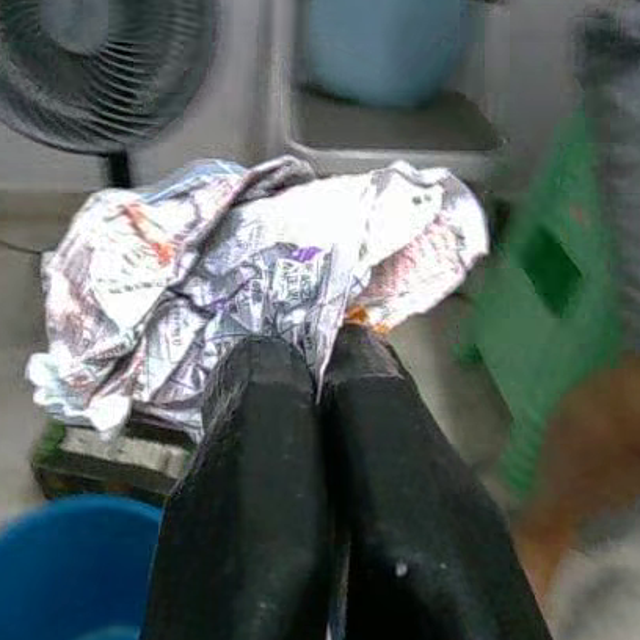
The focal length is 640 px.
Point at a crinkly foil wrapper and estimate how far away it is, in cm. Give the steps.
Location: (243, 280)
Endpoints: (48, 346), (484, 216)
Span in the image = √((484 − 48)² + (346 − 216)²) = 455 px
True span ≈ 8.2 cm
Distance from the camera = focal length × true span ÷ span in the image = 640 × 8.2 ÷ 455 = 11.5 cm
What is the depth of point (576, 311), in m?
0.818
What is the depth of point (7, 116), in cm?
61.3
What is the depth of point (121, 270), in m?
0.116
